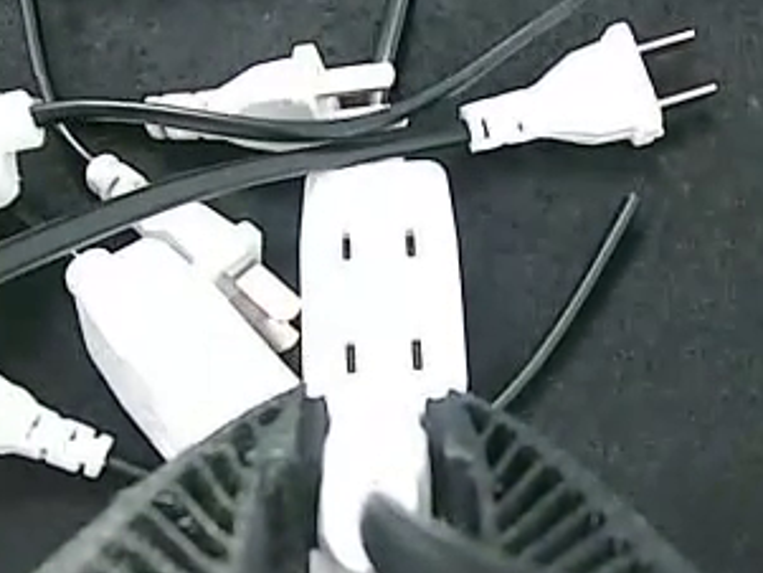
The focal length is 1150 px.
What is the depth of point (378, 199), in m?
0.216
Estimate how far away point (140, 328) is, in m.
0.197
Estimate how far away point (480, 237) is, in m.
0.233
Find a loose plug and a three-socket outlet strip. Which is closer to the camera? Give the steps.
Loose plug: at (566, 110), depth ≈ 23.4 cm
Three-socket outlet strip: at (381, 308), depth ≈ 20.8 cm
Depths: 20.8 < 23.4
Closer to the camera: three-socket outlet strip
